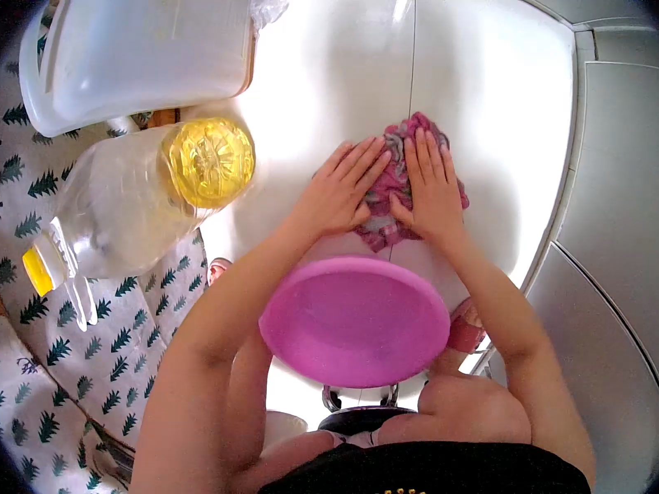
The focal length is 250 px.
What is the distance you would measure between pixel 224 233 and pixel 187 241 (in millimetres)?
77

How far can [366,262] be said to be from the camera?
360 millimetres

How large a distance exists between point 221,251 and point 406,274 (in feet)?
1.198

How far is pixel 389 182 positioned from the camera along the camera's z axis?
36.6 centimetres

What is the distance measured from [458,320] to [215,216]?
541 millimetres

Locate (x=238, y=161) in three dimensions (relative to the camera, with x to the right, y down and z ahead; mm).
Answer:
(-146, -136, 370)

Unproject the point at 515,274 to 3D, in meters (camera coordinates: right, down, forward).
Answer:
(0.385, 0.054, 0.420)

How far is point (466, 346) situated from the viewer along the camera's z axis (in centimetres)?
47.2

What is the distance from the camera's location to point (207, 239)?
1.579 ft

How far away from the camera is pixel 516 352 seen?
0.244m

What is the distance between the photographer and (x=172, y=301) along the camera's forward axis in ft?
1.343

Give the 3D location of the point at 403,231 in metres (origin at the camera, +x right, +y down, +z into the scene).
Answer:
(0.123, -0.027, 0.415)

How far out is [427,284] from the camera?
1.140 feet

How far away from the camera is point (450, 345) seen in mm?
488

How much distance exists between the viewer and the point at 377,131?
0.342 meters
